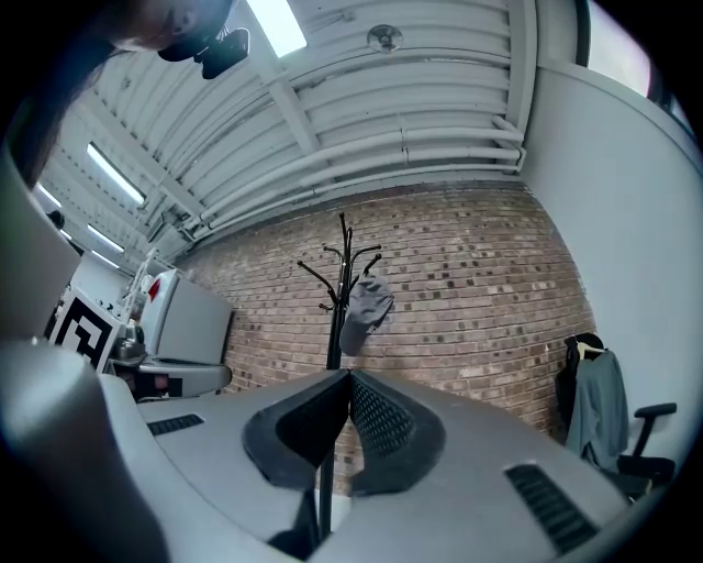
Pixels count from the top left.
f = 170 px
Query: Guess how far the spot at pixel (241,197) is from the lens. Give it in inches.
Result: The depth is 56.9 inches.
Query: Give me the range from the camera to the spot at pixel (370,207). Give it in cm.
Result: It's 131.5 centimetres away.
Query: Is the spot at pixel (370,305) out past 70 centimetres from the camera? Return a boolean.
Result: False
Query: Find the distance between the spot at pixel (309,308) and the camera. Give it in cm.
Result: About 104.8 centimetres.
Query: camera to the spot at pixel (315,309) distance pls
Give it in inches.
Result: Looks like 40.5 inches.
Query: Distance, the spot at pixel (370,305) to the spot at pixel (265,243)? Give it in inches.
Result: That's roughly 57.5 inches.
